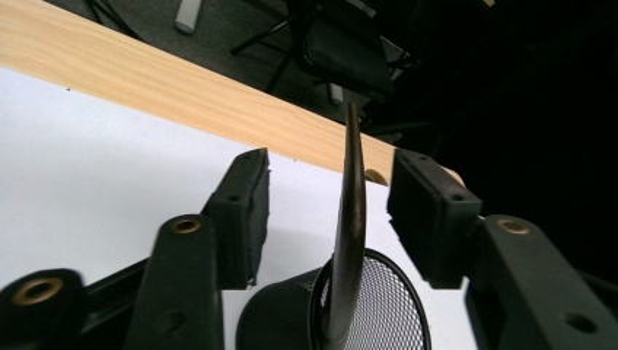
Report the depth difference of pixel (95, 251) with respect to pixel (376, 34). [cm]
-97.6
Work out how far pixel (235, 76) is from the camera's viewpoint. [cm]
127.4
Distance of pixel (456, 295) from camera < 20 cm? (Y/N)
N
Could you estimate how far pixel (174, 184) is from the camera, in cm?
24.8
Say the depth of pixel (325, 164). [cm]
39.2
